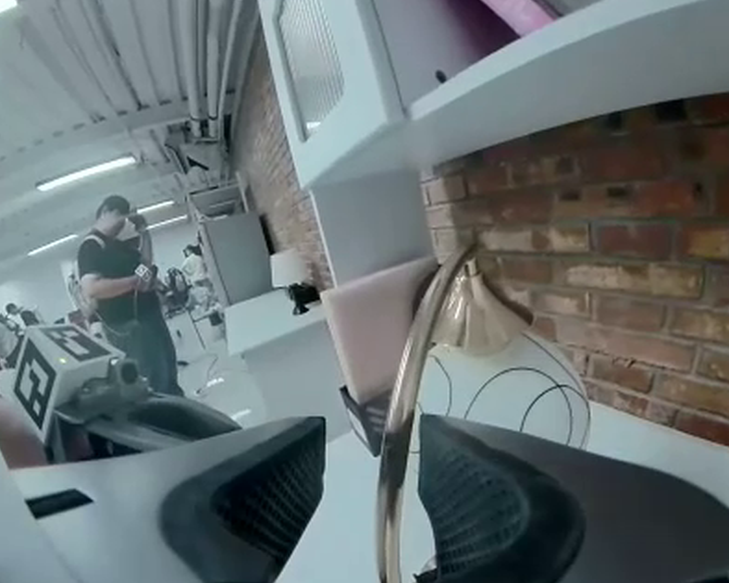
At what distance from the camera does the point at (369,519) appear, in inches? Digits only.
15.3
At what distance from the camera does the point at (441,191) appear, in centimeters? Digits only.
61.3
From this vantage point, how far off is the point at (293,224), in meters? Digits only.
1.784
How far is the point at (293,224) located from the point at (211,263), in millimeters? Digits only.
1075
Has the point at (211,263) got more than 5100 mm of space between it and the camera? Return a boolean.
False
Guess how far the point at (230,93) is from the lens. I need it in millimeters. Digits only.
2061
